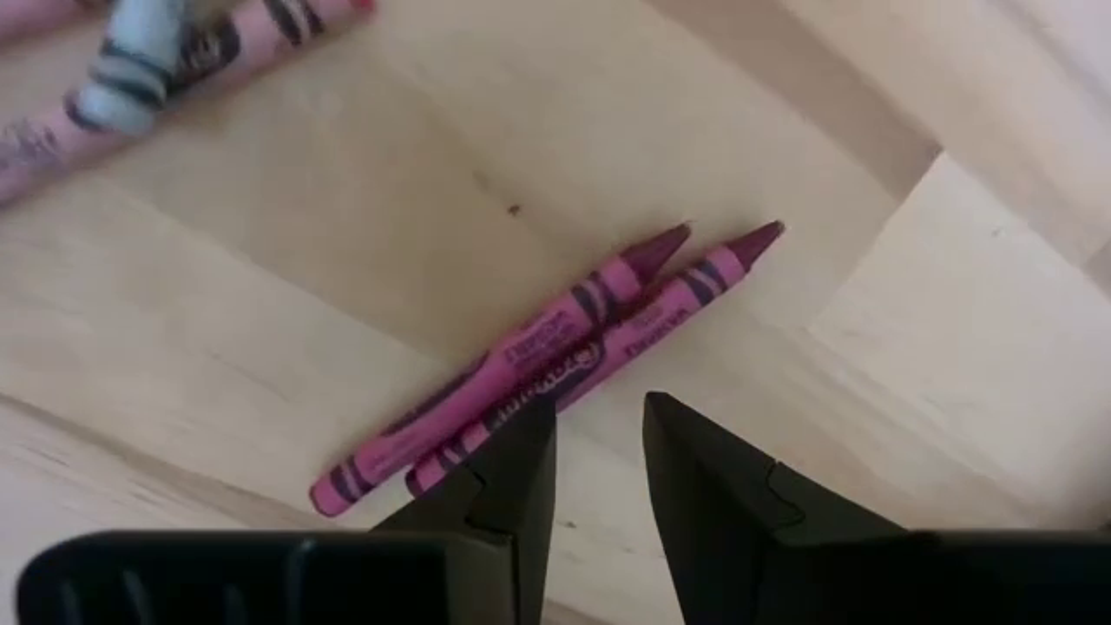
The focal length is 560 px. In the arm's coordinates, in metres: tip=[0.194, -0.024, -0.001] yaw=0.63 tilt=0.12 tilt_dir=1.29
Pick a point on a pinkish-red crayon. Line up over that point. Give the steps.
Pinkish-red crayon: at (52, 141)
Where the gripper would land: (598, 394)
Error right in the image: about -0.095 m
Error up in the image: about 0.050 m
Image right, in the arm's axes = (cos(yaw), sin(yaw)) = (cos(0.63), sin(0.63)) = (0.808, 0.589)
Image up, in the arm's axes = (-sin(yaw), cos(yaw)) = (-0.589, 0.808)
Move = error right * image right + error up * image up = -0.095 * (0.808, 0.589) + 0.050 * (-0.589, 0.808) = (-0.106, -0.016) m
Target = tip + move = (0.194, -0.024) + (-0.106, -0.016) = (0.088, -0.040) m
Distance to move = sqrt((-0.106)^2 + (-0.016)^2) = 0.107 m
Lined up before the move (within 0.02 m)? 0.107 >= 0.02, so no
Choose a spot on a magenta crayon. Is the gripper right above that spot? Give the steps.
Magenta crayon: at (584, 309)
Where the gripper would land: (598, 394)
Error right in the image: about -0.004 m
Error up in the image: about 0.019 m
Image right, in the arm's axes = (cos(yaw), sin(yaw)) = (cos(0.63), sin(0.63)) = (0.808, 0.589)
Image up, in the arm's axes = (-sin(yaw), cos(yaw)) = (-0.589, 0.808)
Move = error right * image right + error up * image up = -0.004 * (0.808, 0.589) + 0.019 * (-0.589, 0.808) = (-0.014, 0.013) m
Target = tip + move = (0.194, -0.024) + (-0.014, 0.013) = (0.180, -0.011) m
Distance to move = sqrt((-0.014)^2 + 0.013^2) = 0.019 m
Lined up (within 0.02 m)? 0.019 < 0.02, so yes
